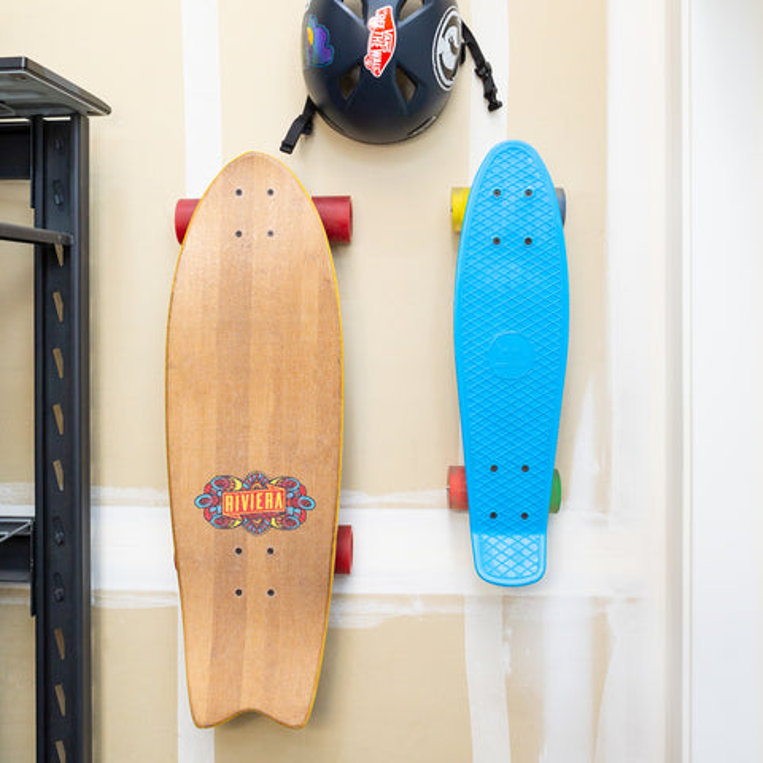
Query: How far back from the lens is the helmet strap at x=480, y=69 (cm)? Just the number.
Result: 123
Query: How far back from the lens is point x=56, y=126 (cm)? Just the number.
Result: 123
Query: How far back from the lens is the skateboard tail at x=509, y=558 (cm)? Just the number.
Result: 121
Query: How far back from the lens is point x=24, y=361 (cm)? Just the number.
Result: 130
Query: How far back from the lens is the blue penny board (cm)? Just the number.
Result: 120
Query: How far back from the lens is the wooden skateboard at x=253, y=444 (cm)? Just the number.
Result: 121
